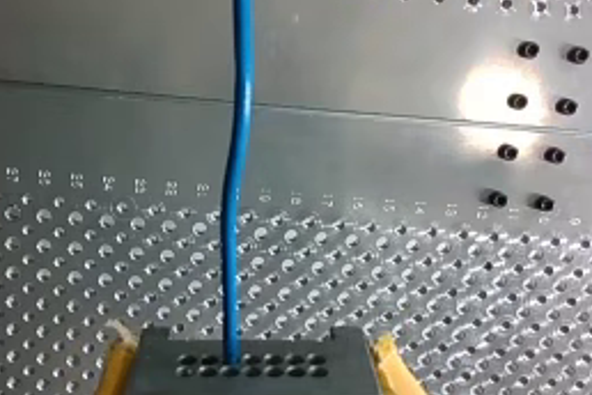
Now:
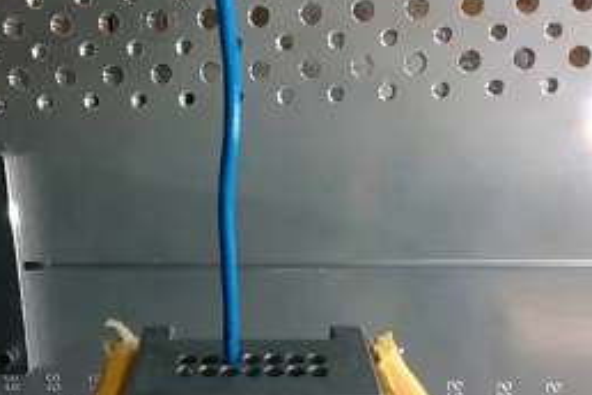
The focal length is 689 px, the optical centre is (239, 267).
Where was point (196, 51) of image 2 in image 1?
out of view
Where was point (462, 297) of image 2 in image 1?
[145, 118]
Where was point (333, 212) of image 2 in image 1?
[59, 48]
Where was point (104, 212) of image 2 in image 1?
out of view
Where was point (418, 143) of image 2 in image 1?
[116, 4]
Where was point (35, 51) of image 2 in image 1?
out of view
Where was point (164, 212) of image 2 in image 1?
out of view
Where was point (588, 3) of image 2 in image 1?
out of view
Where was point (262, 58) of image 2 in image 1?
out of view
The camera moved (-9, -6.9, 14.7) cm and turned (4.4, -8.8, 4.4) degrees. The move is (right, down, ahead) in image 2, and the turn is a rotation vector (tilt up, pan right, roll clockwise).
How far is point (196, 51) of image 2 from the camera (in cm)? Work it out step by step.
Match in image 1: out of view, so can't triangulate
Depth: about 27.6 cm
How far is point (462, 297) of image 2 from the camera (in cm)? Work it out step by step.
Match in image 1: (145, 118)
Lens distortion: small
Corrected for the turn = (145, 118) rotated by (-4.4, 8.8, -4.4) degrees = (243, 177)
Shift in x = 243 - 462 = -219 px
Pixels from centre = 243 - 239 = 4 px
Depth = (focal length * move right - pixels from centre * move ahead) / shift = (689 * (-9) - 4 * 14.7) / (-219) = (-6201 - 58.8) / (-219) = -6259.8 / (-219) = 28.6 cm
